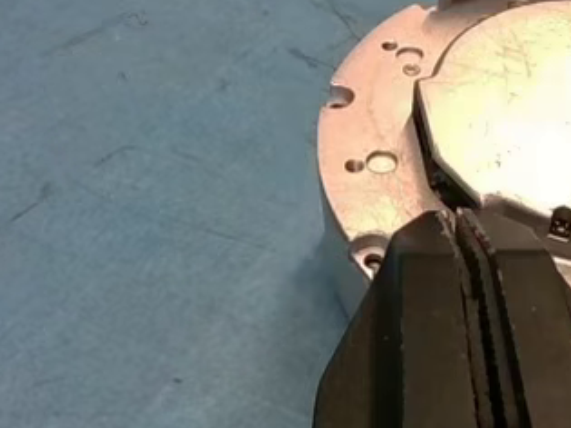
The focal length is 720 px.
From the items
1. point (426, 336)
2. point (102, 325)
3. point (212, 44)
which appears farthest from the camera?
point (212, 44)

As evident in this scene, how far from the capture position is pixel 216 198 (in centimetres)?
16.1

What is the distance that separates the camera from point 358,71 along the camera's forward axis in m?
0.138

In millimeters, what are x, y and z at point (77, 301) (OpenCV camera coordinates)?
(-39, 17, 142)

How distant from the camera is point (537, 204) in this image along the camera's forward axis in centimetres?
10.9

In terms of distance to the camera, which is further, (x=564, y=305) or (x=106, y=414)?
(x=106, y=414)

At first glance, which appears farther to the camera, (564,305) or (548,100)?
(548,100)

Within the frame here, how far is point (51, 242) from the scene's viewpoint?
154 millimetres

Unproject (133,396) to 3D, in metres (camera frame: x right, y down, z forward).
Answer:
(-0.025, 0.031, 0.127)

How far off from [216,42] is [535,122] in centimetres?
11.3

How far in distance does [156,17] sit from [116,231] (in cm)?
8.9

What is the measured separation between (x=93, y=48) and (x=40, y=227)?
0.230ft

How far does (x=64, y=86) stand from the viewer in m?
0.195

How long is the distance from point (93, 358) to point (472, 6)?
0.328ft

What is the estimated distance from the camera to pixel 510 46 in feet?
0.435

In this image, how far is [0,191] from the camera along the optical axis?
16.6 cm

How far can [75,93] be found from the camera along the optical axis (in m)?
0.192

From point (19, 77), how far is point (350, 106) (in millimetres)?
107

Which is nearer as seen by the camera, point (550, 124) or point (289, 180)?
point (550, 124)

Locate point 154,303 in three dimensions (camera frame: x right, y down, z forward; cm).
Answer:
(-2.4, 1.7, 14.1)

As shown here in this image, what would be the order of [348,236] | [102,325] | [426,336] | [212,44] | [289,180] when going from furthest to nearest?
[212,44]
[289,180]
[102,325]
[348,236]
[426,336]

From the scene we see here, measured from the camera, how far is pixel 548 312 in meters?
0.069

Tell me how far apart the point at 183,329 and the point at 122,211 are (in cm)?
3.6
